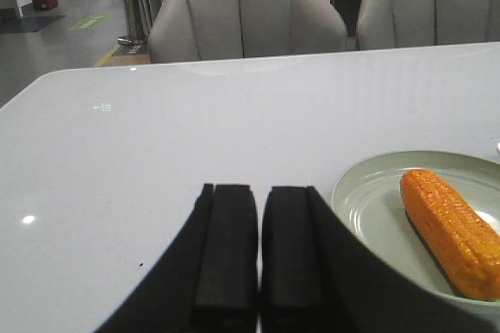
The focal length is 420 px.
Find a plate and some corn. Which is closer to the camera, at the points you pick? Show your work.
Plate: pixel (366, 200), depth: about 39.3 cm
Corn: pixel (476, 258), depth: about 28.1 cm
Compare the depths: 28.1 < 39.3
Closer to the camera: corn
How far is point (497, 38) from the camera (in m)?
1.102
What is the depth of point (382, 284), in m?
0.070
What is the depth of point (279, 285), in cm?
7.9
